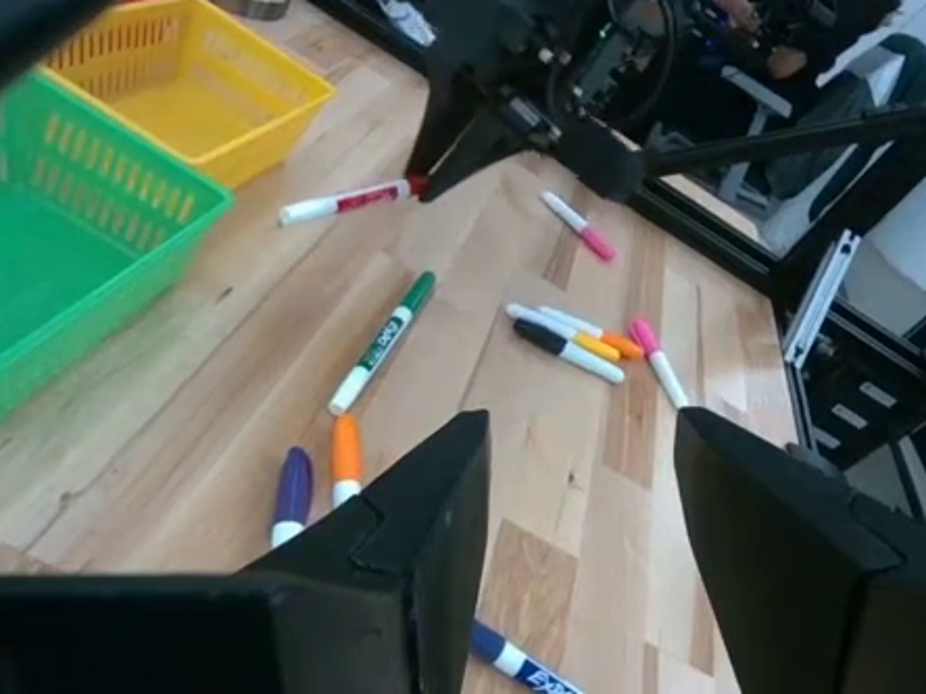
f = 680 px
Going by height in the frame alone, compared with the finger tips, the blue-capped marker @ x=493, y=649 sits lower.
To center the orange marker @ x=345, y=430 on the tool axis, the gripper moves 9.8 cm left and 10.2 cm down.
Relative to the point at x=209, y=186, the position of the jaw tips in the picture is lower.
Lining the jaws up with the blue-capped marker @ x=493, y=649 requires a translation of 2.5 cm left and 17.1 cm down.
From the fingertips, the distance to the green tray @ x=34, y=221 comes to 33.4 cm.
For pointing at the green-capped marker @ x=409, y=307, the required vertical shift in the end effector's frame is down.
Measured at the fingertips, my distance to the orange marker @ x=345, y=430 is 23.5 cm.
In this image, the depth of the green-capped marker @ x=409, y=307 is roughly 40.8 cm.
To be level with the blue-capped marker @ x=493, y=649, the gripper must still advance 12.5 cm.
